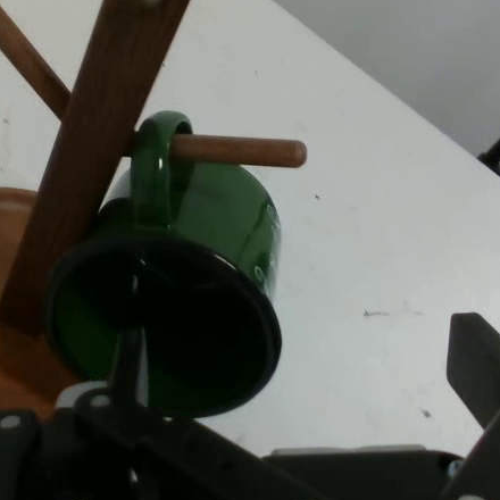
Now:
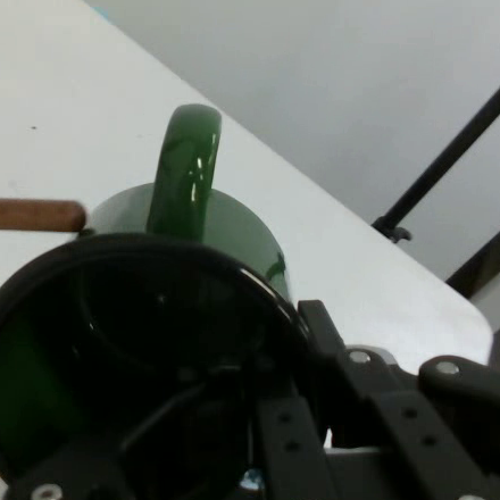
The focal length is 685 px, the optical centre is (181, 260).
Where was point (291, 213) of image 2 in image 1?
[403, 149]
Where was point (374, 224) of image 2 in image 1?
[480, 159]
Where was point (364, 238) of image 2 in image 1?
[474, 174]
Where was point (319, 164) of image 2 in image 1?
[418, 100]
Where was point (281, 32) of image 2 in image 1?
out of view
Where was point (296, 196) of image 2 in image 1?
[407, 132]
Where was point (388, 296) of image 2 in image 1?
[499, 230]
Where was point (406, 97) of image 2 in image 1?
out of view
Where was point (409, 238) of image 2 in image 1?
out of view
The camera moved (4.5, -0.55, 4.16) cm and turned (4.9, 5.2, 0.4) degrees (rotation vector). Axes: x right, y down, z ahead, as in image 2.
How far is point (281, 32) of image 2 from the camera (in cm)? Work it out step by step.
Match in image 1: out of view, so can't triangulate
Estimated depth ~ 88.9 cm
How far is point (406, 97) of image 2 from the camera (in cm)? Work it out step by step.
Match in image 1: out of view, so can't triangulate
Estimated depth ~ 90.1 cm
